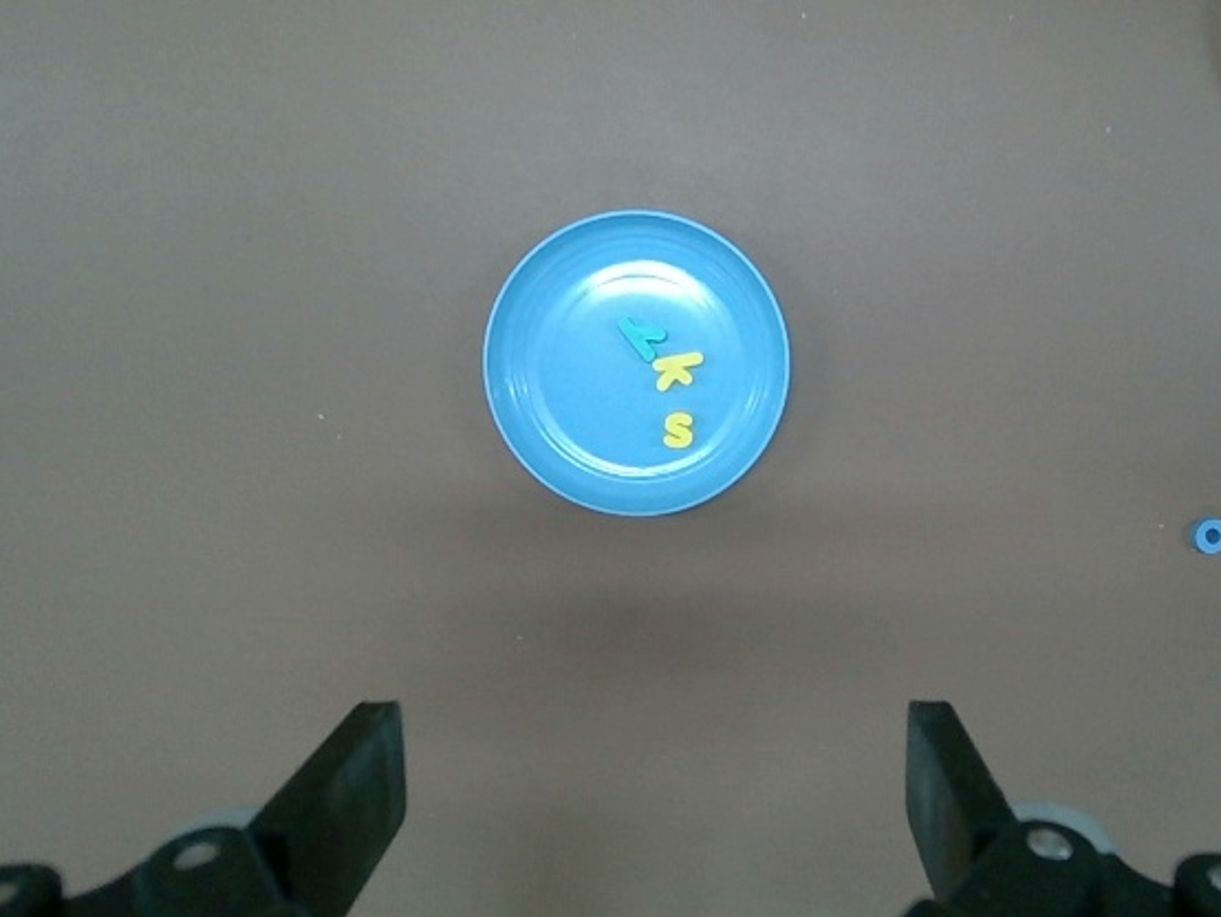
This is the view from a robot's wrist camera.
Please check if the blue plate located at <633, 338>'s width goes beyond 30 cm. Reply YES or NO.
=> NO
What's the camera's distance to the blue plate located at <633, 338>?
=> 56.5 cm
